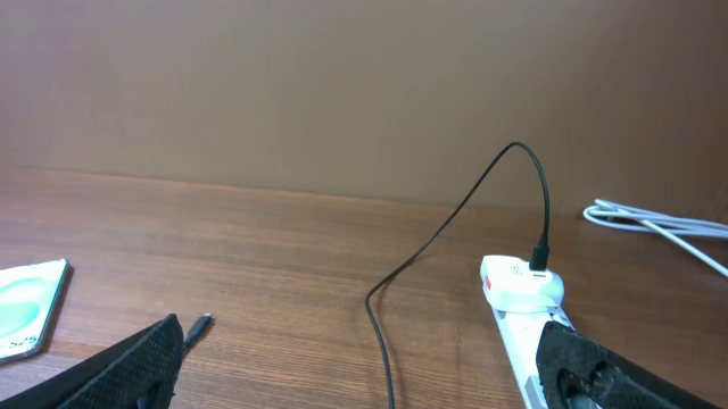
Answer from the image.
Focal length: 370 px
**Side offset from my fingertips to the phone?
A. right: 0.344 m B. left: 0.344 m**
B

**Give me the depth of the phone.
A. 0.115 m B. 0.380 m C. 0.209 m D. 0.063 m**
B

